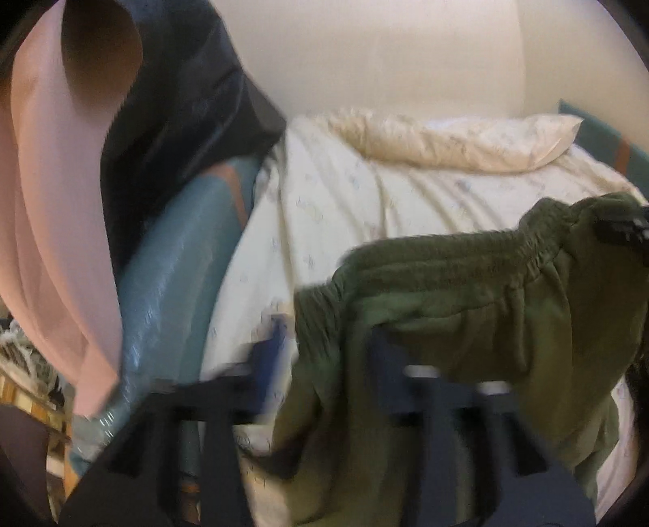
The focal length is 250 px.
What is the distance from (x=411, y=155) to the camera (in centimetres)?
62.3

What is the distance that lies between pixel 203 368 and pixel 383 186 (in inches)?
19.43

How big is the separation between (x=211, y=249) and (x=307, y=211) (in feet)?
0.537

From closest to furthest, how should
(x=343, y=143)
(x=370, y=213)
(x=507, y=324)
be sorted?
(x=507, y=324)
(x=370, y=213)
(x=343, y=143)

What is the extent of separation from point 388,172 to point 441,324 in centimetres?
54.4

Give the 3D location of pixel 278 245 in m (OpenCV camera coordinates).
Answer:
(-0.065, -0.020, 0.339)

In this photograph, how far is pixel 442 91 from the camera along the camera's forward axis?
3.121 ft

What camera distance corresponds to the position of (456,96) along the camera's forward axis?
0.961 meters

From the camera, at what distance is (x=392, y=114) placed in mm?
647

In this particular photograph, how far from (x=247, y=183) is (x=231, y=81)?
23.7cm

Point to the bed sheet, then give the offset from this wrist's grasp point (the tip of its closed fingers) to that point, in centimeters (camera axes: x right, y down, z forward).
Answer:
(325,195), offset (-0.1, -15.7, 32.8)

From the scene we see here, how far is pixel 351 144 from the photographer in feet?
2.188

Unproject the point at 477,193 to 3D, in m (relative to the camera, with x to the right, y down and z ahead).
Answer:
(0.338, -0.150, 0.470)

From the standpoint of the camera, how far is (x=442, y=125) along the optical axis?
61.0 cm

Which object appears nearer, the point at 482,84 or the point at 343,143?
the point at 343,143

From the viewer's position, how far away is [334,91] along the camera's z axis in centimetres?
95.2

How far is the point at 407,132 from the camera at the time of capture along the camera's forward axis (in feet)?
2.010

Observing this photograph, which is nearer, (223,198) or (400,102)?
(223,198)
